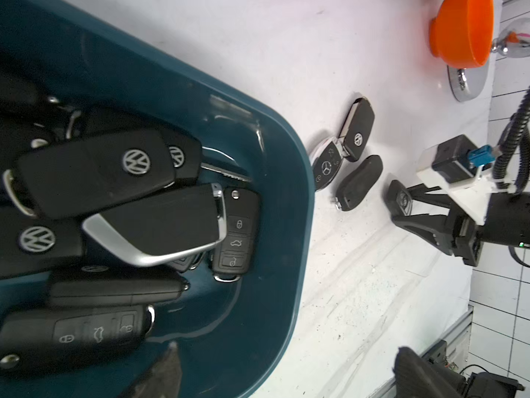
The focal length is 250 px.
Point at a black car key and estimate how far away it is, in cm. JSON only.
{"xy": [46, 340], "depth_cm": 13.1}
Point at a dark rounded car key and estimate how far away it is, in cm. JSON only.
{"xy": [81, 176], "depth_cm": 12.3}
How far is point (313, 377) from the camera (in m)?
0.290
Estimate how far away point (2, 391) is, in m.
0.120
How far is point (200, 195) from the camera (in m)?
0.166
